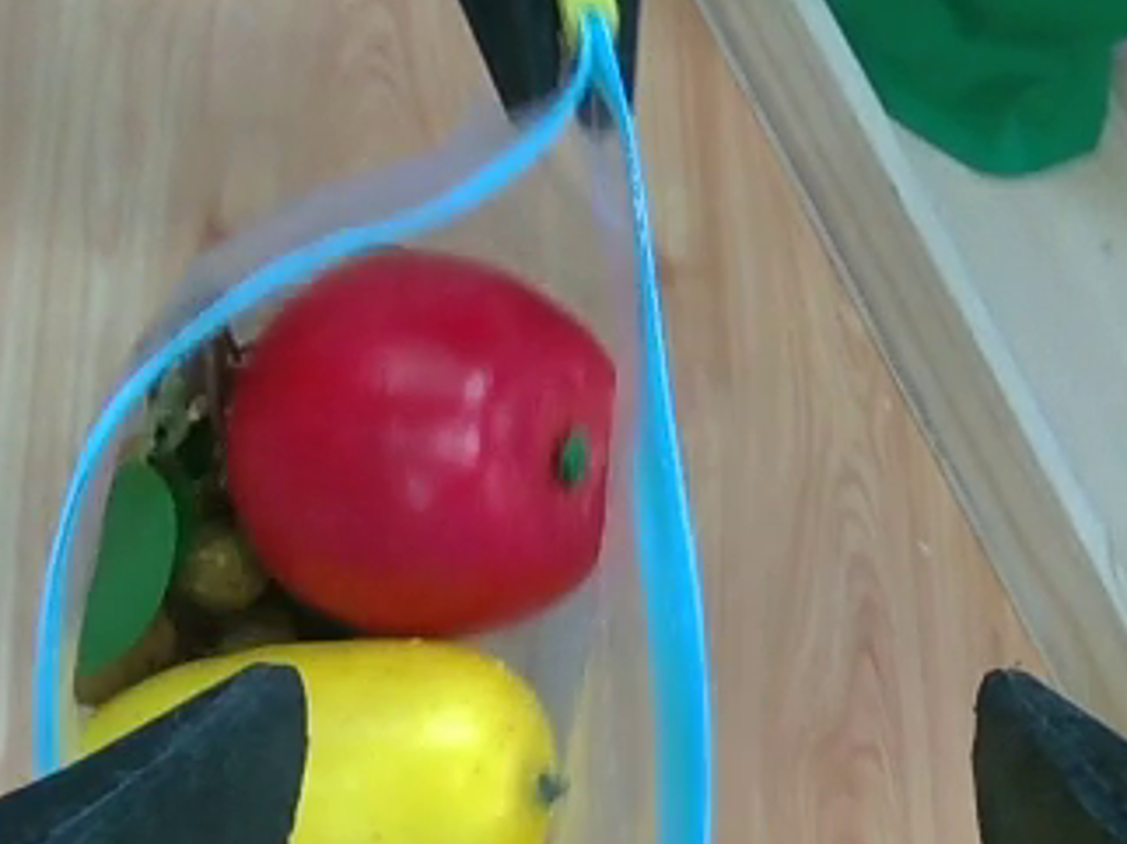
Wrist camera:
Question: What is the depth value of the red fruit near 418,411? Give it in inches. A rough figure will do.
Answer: The red fruit near 418,411 appears at a camera distance of 10in.

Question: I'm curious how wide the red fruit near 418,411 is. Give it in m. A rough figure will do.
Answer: The span of the red fruit near 418,411 from edge to edge is 0.07m.

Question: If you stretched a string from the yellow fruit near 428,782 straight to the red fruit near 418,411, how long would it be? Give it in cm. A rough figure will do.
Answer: The estimated distance from the red fruit near 418,411 to the yellow fruit near 428,782 is 7cm.

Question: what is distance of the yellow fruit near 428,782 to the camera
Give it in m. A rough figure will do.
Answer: The estimated depth of the yellow fruit near 428,782 from the camera is 0.25m.

